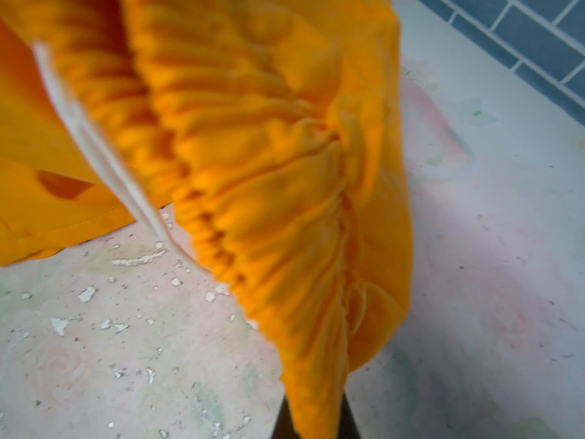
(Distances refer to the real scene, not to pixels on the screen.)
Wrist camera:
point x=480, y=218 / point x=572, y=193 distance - 14.3 centimeters
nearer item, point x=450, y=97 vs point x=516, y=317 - Point x=516, y=317
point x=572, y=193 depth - 27.8 centimeters
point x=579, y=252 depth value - 24.7 centimeters
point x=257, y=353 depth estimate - 19.0 centimeters
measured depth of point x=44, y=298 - 19.7 centimeters
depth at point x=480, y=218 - 25.4 centimeters
